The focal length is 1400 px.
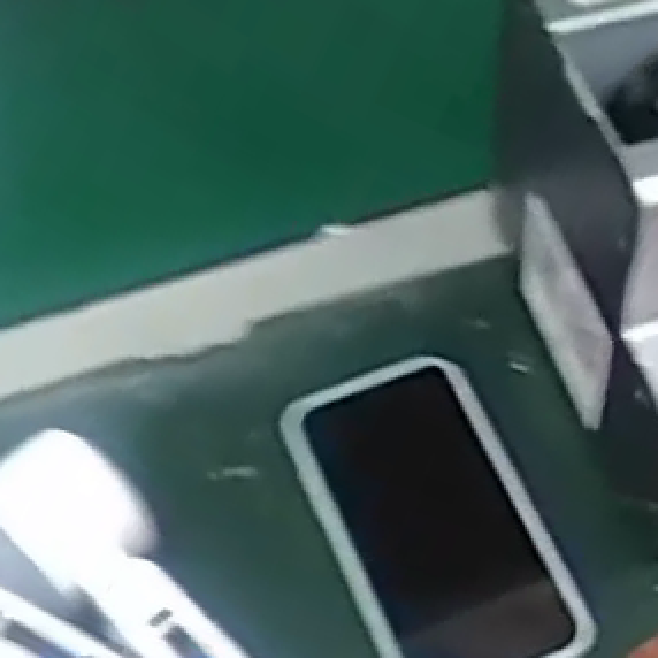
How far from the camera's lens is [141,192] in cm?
113.5

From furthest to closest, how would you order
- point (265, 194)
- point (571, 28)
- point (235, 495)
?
point (265, 194) > point (235, 495) > point (571, 28)

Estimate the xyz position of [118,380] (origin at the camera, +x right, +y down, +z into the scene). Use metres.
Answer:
(-0.084, 0.022, 0.572)

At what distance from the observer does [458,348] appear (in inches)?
22.90

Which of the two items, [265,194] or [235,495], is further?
[265,194]

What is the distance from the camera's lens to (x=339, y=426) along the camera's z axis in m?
0.558

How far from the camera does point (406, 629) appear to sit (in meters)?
0.503

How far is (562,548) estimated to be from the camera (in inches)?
20.62

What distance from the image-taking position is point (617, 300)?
0.478 meters

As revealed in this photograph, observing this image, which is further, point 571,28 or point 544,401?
point 544,401

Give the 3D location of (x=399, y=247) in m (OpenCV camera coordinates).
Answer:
(0.032, -0.036, 0.633)

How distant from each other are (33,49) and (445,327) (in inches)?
20.67

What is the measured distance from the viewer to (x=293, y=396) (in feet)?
1.882

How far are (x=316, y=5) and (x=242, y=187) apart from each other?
8.15 inches

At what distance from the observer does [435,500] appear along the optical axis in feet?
1.762

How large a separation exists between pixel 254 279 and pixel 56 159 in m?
0.508

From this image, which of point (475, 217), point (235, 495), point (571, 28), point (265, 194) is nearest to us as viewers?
point (571, 28)

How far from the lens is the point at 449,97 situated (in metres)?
1.053

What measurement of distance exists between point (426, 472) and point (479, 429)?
0.029 m

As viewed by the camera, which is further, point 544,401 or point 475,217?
point 475,217

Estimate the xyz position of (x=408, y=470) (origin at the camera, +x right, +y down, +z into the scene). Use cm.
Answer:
(3.1, 5.5, 54.7)

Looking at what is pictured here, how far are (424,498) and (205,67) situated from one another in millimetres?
557

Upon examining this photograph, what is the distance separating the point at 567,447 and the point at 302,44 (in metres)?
0.514
